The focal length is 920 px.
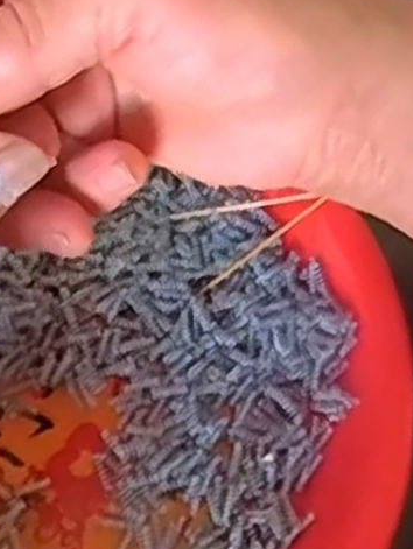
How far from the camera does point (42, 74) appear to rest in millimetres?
201

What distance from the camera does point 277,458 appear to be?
11.63 inches

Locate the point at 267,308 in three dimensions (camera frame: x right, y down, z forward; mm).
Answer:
(21, 11, 312)

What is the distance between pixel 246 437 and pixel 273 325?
0.037 metres

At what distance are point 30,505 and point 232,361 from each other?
76 mm

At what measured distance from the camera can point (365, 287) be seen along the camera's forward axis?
1.009ft

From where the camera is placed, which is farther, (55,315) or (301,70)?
(55,315)

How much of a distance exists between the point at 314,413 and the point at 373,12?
13.8 cm

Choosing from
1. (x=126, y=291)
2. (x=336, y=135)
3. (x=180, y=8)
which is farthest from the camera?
(x=126, y=291)

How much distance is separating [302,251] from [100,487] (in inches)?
4.03

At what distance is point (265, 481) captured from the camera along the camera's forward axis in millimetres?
293

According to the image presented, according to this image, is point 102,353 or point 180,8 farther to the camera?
point 102,353

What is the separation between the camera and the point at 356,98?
0.713 feet

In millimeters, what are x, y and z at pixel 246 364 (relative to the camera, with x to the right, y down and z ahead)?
(13, 29, 306)

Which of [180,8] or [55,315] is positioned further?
[55,315]

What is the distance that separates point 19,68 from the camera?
7.83 inches

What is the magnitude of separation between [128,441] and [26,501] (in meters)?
0.036

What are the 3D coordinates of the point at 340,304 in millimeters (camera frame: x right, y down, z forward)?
(44, 10, 309)

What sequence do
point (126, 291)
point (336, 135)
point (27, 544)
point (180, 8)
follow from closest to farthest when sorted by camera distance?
point (180, 8) < point (336, 135) < point (27, 544) < point (126, 291)

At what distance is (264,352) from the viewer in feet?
1.011

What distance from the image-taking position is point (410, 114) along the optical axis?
0.748ft

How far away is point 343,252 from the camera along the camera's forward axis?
314mm

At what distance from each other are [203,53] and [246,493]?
0.488 ft
